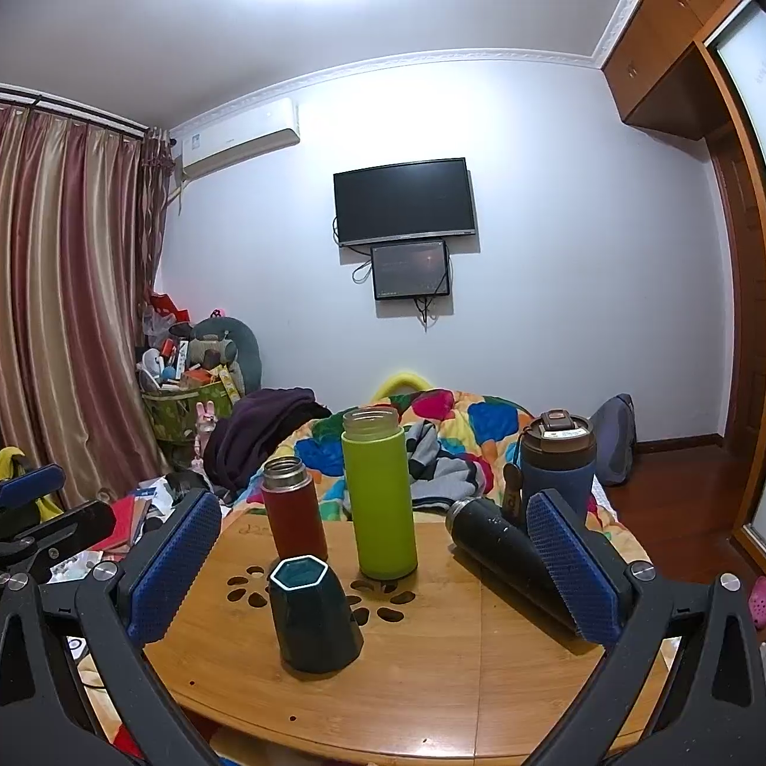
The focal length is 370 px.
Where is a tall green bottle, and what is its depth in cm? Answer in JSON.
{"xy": [374, 437], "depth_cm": 33.4}
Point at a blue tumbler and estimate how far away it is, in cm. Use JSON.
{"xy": [557, 445], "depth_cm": 30.4}
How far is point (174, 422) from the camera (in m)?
1.903
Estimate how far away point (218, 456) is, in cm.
99.2
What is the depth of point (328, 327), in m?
2.092
